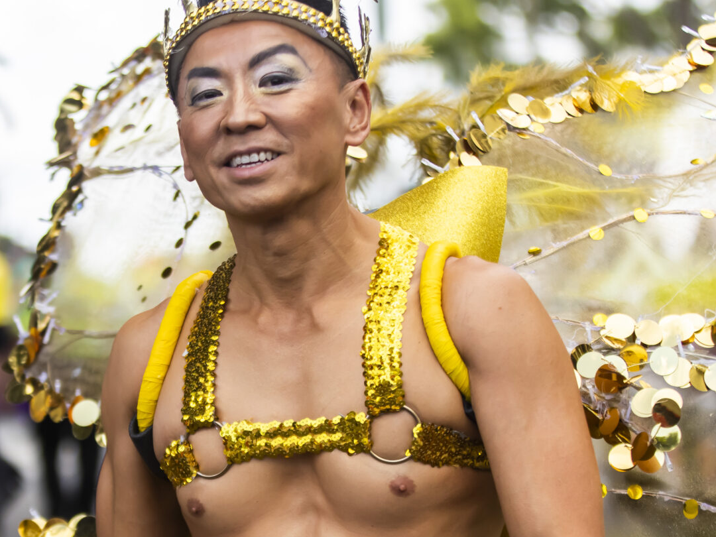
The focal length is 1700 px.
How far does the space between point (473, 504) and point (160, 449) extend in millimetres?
456

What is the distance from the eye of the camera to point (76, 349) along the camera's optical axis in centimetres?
290

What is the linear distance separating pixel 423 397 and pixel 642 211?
588mm

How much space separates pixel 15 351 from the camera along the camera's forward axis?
2.89 meters

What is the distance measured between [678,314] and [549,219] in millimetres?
269

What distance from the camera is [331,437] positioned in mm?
2264

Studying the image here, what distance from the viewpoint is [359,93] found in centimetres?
243

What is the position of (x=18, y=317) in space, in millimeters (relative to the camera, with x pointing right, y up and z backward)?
(-593, -84, -2926)

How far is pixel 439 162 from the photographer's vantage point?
2802 millimetres

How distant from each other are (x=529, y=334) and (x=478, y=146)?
1.90 feet

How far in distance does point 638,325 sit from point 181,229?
0.80 metres

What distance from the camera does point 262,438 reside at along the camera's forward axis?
2.31 metres

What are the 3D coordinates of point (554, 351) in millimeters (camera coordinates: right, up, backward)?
(251, -108, -2222)

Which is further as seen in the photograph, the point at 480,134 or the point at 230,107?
the point at 480,134

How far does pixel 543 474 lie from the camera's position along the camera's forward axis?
216 centimetres

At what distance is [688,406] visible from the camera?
8.53 ft

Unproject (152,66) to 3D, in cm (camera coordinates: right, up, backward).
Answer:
(-35, 35, -291)

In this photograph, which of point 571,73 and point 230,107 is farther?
point 571,73

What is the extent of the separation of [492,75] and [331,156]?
1.68 ft

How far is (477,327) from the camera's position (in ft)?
7.28

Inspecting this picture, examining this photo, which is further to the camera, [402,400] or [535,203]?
[535,203]
